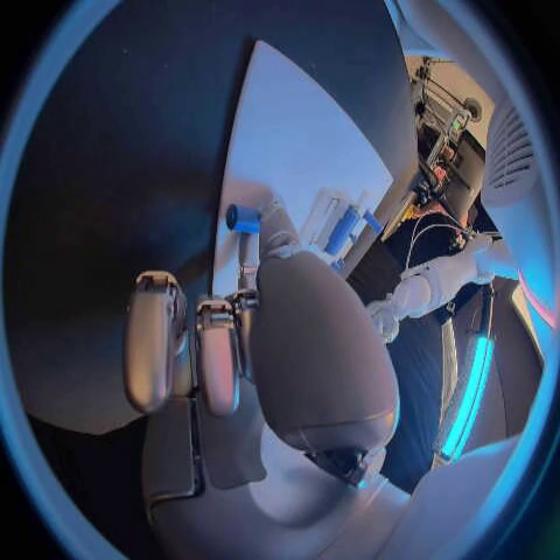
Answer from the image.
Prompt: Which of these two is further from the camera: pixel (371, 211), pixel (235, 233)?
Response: Pixel (371, 211)

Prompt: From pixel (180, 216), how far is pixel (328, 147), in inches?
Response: Approximately 5.0 inches

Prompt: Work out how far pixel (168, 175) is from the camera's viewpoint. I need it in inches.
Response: Approximately 2.4 inches

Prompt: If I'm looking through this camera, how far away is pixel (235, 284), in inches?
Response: Approximately 6.4 inches

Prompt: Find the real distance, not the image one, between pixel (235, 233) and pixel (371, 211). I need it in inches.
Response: Approximately 13.2 inches

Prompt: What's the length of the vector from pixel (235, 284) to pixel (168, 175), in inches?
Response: Approximately 4.4 inches

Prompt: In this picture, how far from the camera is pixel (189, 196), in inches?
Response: Approximately 3.1 inches

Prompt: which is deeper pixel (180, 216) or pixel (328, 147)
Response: Pixel (328, 147)

